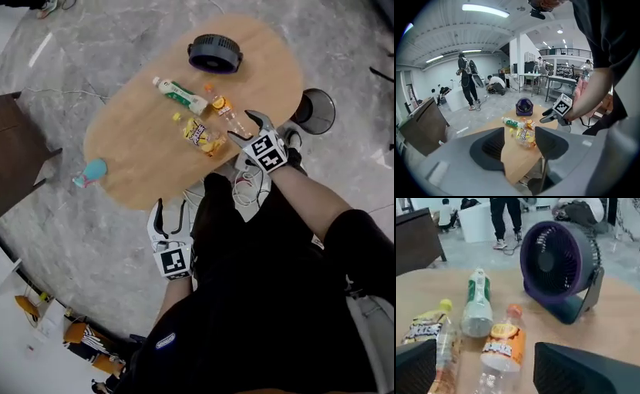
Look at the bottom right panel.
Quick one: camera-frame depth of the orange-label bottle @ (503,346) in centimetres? 19.1 cm.
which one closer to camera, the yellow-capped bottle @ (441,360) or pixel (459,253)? The yellow-capped bottle @ (441,360).
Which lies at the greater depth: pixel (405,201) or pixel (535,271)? Pixel (405,201).
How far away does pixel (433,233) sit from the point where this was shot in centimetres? 134.0 cm.
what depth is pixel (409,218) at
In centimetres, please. 93.7 cm.
